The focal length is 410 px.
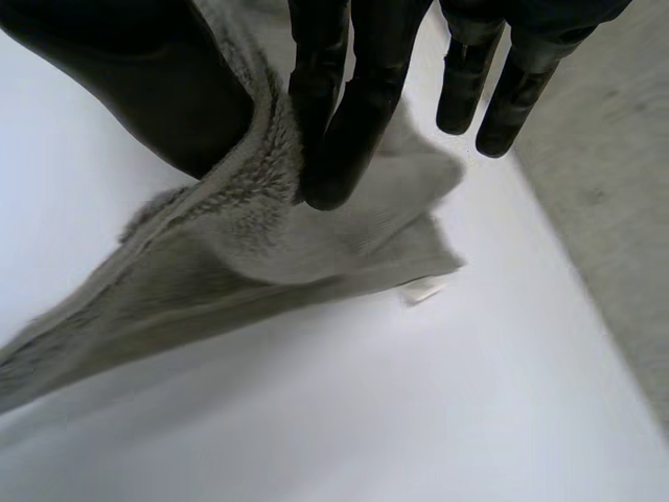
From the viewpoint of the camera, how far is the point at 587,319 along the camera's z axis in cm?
57.4

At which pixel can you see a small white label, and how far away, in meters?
(422, 293), 0.391 meters

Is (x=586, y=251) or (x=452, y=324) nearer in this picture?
(x=452, y=324)

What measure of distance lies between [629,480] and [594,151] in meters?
0.415

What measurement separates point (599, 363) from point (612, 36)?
43.5cm

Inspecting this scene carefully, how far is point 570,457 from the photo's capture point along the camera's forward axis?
416 mm

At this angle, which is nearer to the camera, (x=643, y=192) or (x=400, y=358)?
(x=400, y=358)

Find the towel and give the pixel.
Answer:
[241,251]

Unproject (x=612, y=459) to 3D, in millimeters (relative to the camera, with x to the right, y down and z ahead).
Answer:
(317, 239, 460)

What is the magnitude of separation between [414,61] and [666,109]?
0.326 meters

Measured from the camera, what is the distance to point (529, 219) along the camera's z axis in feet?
1.974

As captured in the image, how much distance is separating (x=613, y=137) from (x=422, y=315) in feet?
1.337

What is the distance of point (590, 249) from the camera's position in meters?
0.591

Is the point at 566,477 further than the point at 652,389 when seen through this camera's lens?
No

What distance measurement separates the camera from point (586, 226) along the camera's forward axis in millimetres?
591

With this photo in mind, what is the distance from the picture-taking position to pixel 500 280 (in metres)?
0.479

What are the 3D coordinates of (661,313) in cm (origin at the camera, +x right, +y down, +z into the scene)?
(43.5, 8.7, 53.7)

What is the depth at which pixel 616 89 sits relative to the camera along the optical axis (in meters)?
0.547

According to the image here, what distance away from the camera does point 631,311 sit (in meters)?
0.561
